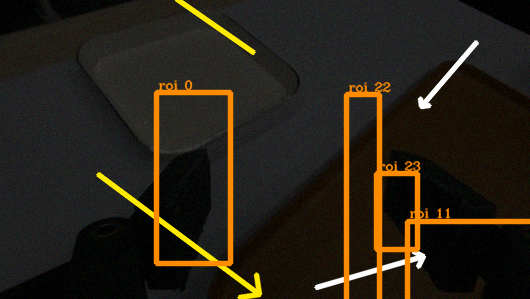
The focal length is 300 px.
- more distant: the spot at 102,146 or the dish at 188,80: The dish at 188,80.
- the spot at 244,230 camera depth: 0.20 m.
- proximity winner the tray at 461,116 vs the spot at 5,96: The spot at 5,96.
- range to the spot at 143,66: 0.28 m.
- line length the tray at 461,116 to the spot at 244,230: 0.25 m.
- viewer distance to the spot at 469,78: 0.34 m.
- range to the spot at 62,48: 0.31 m.
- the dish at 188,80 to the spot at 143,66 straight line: 0.04 m.
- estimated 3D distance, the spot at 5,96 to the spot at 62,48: 0.10 m.
